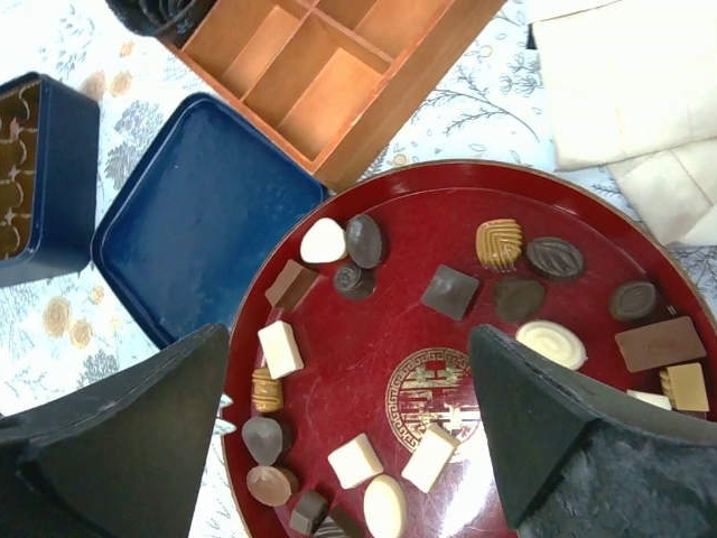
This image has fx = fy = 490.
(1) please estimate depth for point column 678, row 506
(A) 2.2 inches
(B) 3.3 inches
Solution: (A) 2.2 inches
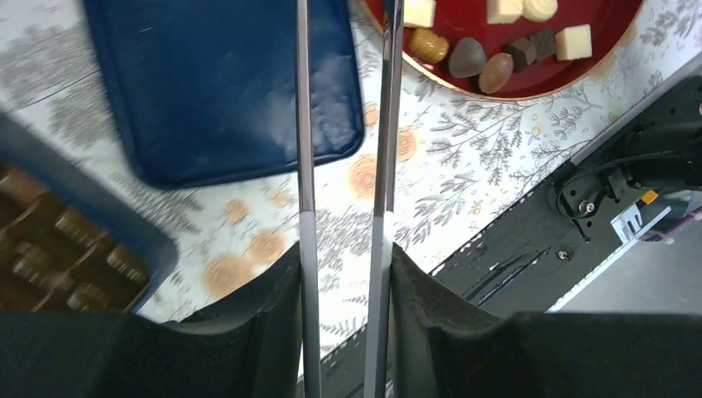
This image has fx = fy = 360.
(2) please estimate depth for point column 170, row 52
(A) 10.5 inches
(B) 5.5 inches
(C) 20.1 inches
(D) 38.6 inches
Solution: (A) 10.5 inches
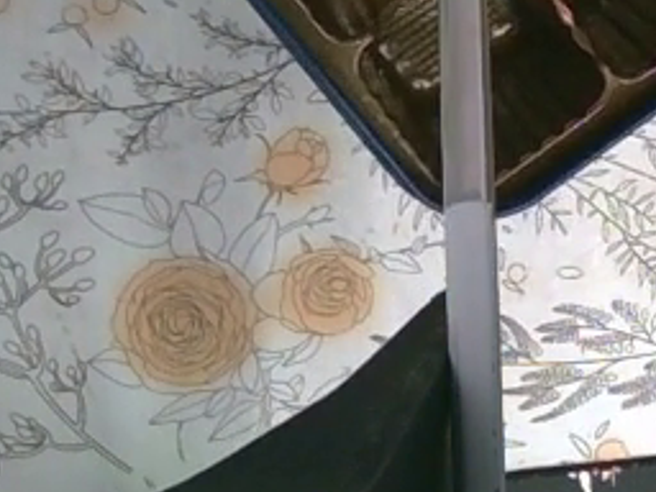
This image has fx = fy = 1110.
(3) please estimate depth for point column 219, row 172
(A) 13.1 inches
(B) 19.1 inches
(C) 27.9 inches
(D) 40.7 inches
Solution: (A) 13.1 inches
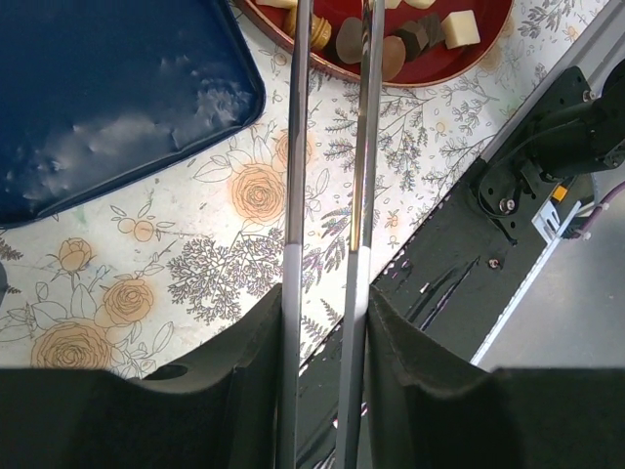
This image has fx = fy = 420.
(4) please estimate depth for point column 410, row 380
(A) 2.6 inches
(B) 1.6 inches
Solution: (A) 2.6 inches
